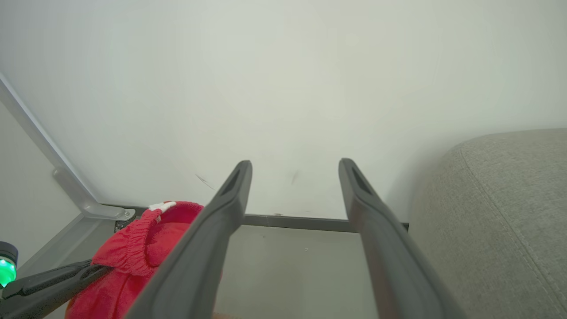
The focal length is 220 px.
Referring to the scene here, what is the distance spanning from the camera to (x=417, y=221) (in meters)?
0.36

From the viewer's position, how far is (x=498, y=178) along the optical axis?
8.94 inches

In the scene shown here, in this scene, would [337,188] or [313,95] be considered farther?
[337,188]

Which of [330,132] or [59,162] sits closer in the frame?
[330,132]

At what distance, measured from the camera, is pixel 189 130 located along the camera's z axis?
19.59 inches

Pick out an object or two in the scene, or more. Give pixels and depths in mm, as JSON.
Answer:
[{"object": "clothing", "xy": [146, 239], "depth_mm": 203}, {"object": "seat", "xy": [501, 208], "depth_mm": 206}]

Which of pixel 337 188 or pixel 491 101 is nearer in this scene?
pixel 491 101

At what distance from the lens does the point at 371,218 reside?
7.3 cm

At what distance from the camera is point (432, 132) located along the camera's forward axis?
0.37 metres

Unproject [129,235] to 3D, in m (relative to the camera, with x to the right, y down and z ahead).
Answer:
(-0.148, 0.074, 0.203)

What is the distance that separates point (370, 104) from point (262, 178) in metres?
0.30

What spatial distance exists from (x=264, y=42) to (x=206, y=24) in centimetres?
10.1

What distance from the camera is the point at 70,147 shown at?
2.075 feet

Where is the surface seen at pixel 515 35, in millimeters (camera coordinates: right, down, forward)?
(306, -161, 267)

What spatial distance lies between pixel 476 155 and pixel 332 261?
1.288ft

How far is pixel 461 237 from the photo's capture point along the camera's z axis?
0.24 metres

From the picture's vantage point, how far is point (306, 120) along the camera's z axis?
417mm

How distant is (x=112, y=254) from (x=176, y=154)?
1.288 ft
